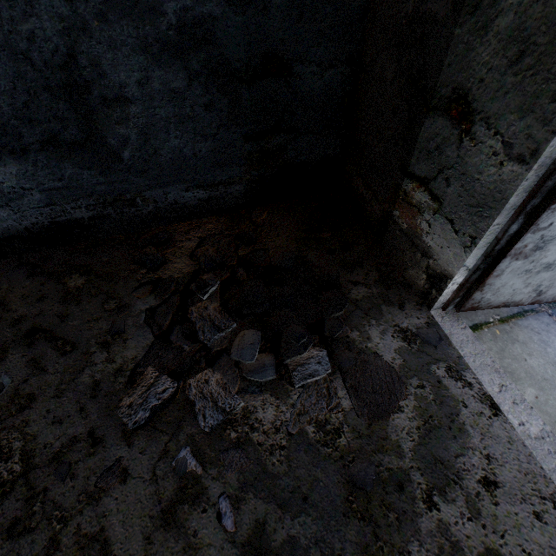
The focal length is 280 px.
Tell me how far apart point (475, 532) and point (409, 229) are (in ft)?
6.28

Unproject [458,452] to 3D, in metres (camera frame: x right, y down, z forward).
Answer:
(1.08, 1.05, 1.67)

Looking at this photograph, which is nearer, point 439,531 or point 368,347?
point 439,531

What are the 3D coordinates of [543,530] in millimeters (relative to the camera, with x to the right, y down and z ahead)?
(1376, 1309, 1441)

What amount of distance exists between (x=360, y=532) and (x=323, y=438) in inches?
18.1

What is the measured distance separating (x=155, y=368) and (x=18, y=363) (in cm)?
113

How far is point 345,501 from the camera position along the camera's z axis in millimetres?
1549

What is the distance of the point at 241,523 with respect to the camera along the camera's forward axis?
59.6 inches

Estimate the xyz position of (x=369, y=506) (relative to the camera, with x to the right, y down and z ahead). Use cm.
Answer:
(51, 126, 153)

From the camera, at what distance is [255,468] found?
1.66m

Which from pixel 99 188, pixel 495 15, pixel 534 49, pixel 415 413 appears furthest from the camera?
pixel 99 188

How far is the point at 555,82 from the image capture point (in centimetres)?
114

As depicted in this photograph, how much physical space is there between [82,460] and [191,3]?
3044 millimetres

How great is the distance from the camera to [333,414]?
1.83m

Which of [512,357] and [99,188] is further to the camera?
[99,188]

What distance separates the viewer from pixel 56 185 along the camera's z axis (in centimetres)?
249

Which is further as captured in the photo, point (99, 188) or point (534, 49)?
point (99, 188)

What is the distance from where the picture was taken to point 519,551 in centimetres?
140

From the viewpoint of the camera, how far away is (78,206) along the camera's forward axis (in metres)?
2.69

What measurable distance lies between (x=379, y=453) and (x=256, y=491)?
2.49 feet

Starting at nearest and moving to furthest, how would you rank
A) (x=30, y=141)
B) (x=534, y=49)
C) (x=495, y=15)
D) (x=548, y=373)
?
(x=534, y=49)
(x=495, y=15)
(x=548, y=373)
(x=30, y=141)

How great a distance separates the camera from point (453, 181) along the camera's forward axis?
5.74 ft

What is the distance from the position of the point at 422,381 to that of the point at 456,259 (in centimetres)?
87
